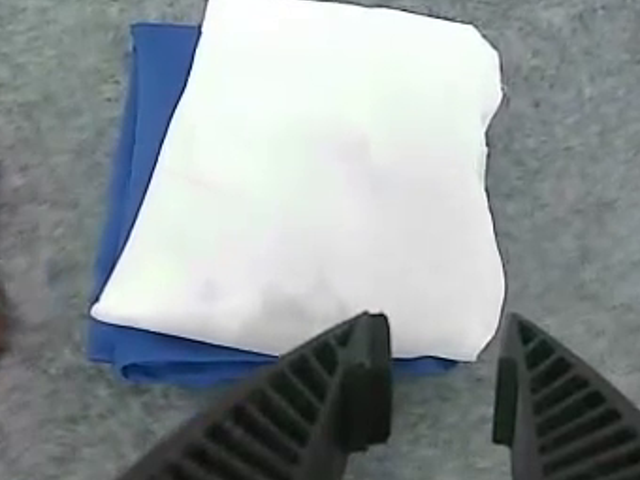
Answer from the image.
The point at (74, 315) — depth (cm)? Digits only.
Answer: 31.8
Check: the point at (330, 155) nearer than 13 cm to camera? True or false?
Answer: False
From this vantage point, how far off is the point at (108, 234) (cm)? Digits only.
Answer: 32.0
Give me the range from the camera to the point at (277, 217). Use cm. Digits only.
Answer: 30.2
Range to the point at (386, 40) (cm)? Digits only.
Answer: 32.3
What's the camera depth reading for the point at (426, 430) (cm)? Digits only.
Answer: 31.7
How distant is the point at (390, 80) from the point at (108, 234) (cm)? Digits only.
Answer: 11.7
